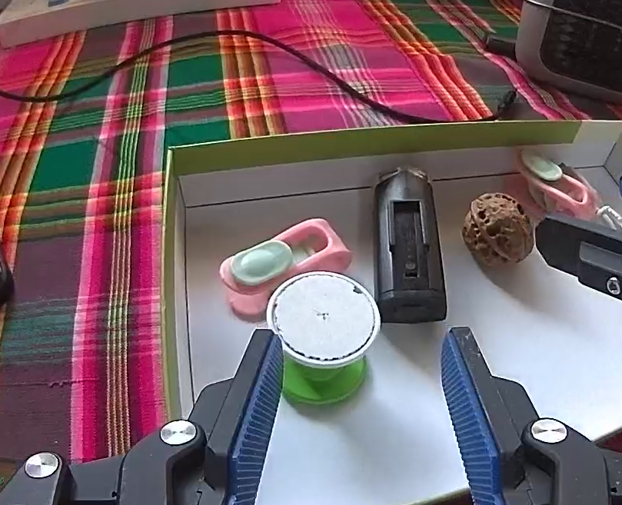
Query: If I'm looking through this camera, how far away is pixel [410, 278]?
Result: 16.6cm
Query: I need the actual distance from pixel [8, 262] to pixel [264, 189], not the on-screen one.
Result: 12.7cm
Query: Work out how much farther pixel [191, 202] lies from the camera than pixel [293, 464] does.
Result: 6.3cm
